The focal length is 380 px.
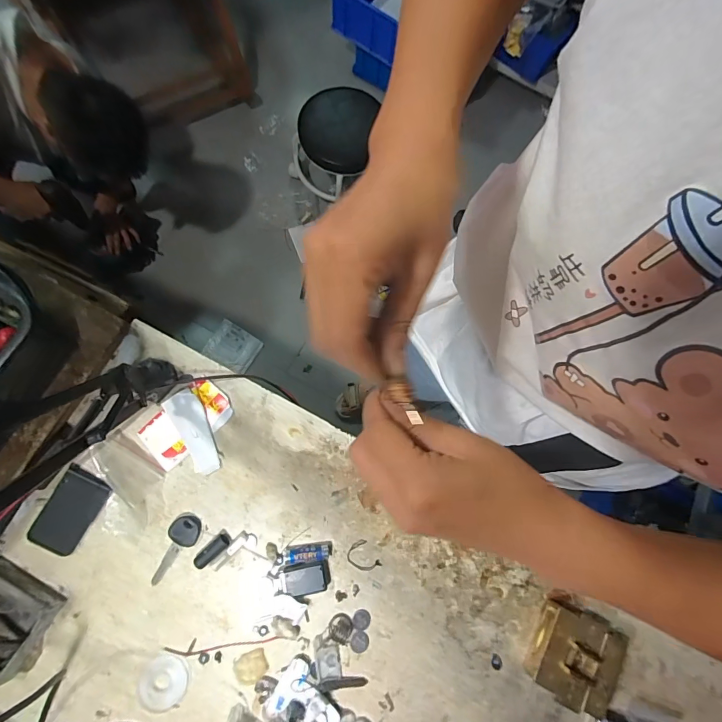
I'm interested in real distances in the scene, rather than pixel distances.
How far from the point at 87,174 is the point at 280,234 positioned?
23.13 inches

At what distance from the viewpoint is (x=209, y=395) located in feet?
1.507

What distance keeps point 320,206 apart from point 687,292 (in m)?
1.348

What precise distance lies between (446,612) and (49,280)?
617mm

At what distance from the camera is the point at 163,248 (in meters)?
1.287

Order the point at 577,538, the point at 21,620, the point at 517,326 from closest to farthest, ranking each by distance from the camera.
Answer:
the point at 577,538
the point at 517,326
the point at 21,620

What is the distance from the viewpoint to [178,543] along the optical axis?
16.51 inches

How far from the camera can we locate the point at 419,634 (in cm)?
41.9

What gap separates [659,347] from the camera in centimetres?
16.9

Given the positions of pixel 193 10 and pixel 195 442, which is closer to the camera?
pixel 195 442

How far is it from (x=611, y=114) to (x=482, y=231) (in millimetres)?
148

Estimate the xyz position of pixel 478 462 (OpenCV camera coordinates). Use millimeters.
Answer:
(58, 50, 188)

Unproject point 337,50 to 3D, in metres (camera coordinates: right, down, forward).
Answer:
(-0.096, -1.253, 1.542)

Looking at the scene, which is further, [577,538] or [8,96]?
[8,96]

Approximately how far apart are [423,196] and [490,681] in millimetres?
504

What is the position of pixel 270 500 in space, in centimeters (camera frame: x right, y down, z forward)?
(-10.4, 16.0, 44.0)

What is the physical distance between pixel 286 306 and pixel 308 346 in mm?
171

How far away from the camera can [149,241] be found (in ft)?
4.072

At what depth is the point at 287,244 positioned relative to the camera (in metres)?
1.331

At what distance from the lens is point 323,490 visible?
17.68 inches

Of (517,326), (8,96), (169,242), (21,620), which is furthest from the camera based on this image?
(169,242)

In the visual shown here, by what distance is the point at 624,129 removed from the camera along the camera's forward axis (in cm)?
14.3

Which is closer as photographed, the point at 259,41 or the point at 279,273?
the point at 279,273
